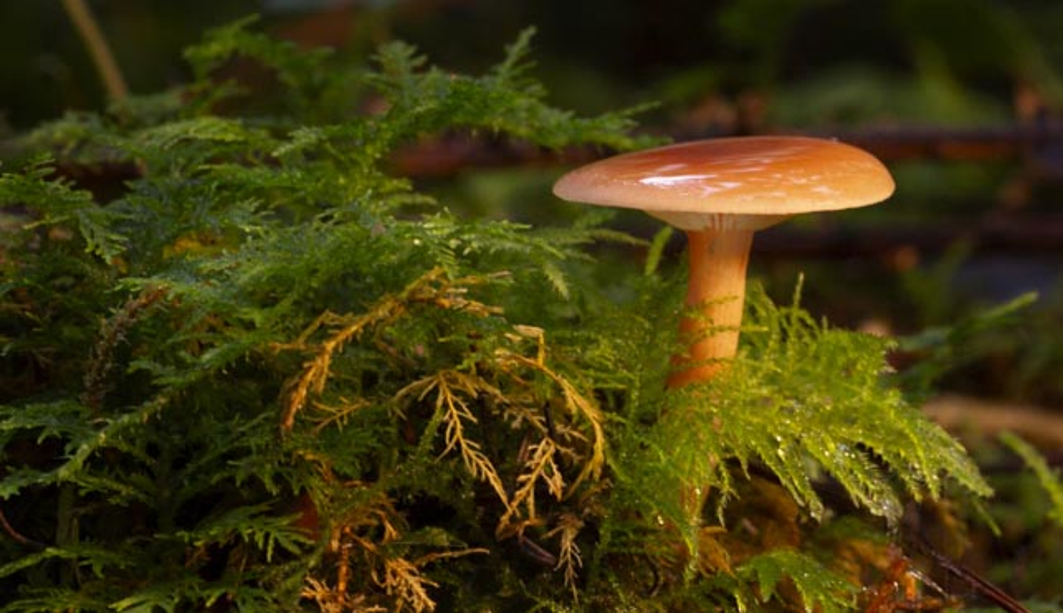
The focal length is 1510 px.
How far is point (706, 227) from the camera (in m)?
0.207
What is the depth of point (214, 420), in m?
0.187
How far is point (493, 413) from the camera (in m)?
0.196
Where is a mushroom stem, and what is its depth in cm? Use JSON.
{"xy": [711, 303], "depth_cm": 20.6}
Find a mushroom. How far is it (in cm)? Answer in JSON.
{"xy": [726, 215], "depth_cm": 20.4}
